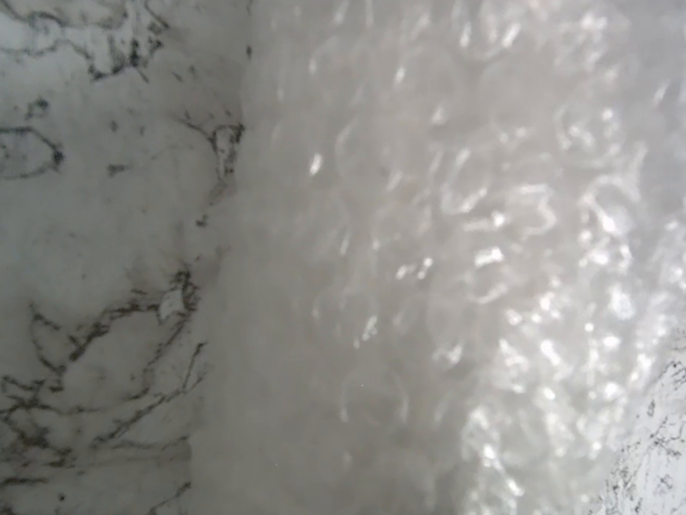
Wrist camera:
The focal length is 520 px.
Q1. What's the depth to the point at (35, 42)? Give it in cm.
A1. 8.9cm

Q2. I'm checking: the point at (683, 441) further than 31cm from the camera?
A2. No

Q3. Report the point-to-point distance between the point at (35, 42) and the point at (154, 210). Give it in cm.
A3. 3.1cm

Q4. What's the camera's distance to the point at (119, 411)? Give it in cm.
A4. 9.8cm

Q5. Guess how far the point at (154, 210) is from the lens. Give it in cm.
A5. 9.9cm

